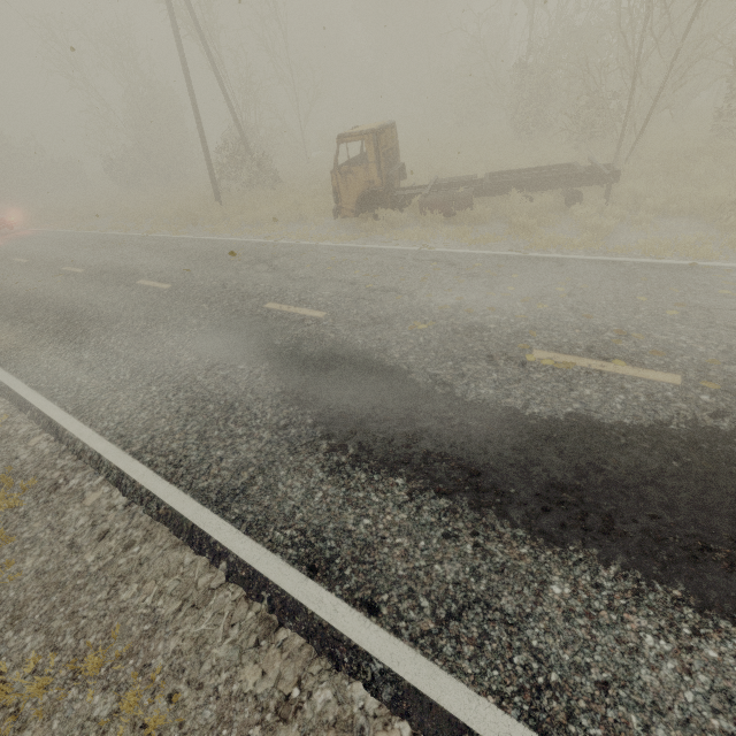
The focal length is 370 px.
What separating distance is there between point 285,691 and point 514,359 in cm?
401

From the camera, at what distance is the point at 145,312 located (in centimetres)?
804

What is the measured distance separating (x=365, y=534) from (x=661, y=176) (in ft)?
40.9

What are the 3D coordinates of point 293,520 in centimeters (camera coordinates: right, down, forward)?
(-70, 143, 346)

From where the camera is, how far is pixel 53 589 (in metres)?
3.48

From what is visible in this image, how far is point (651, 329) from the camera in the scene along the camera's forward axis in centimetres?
475

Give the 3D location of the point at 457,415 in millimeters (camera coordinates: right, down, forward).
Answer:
(988, 529, 4078)

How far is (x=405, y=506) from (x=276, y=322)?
4.34 meters

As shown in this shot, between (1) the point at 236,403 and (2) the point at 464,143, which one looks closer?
(1) the point at 236,403

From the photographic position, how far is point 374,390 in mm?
4660

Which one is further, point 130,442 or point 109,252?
point 109,252

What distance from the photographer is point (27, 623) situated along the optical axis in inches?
128

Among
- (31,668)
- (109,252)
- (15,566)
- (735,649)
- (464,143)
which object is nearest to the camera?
(735,649)

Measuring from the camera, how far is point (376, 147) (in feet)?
33.3

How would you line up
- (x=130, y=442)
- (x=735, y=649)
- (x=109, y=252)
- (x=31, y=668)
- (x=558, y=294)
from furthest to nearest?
(x=109, y=252), (x=558, y=294), (x=130, y=442), (x=31, y=668), (x=735, y=649)

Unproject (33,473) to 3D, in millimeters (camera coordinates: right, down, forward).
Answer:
(-4394, 1384, 4840)

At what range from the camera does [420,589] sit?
2.80 meters

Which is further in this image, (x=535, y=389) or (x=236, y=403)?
(x=236, y=403)

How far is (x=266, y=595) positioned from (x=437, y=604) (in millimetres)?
1403

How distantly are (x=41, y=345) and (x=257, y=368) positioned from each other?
554 centimetres

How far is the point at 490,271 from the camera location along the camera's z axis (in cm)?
696

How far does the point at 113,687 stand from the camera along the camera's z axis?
2775mm

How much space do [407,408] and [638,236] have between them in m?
7.12
